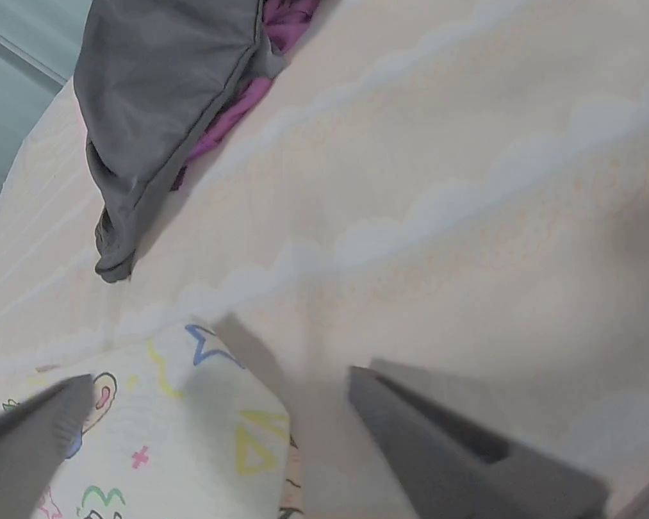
Operator: i need the depth for the point at <385, 480>
Robot: 91 millimetres
Operator: Roughly how far is the point at <257, 103> from the point at <339, 180> in the actual scene?
Robot: 86 millimetres
Operator: What's the range from the camera to the point at <257, 103>?
Robot: 179 millimetres
Operator: Is the point at <475, 74> more in the foreground than the point at <268, 38>? Answer yes or no.
Robot: yes
Operator: If you measured from the camera, would the point at <339, 180> or the point at <216, 32> be closer?
Robot: the point at <339, 180>
Operator: If you stretched a string from the point at <216, 32> straight to the point at <475, 74>, how long would it be?
Robot: 141 millimetres
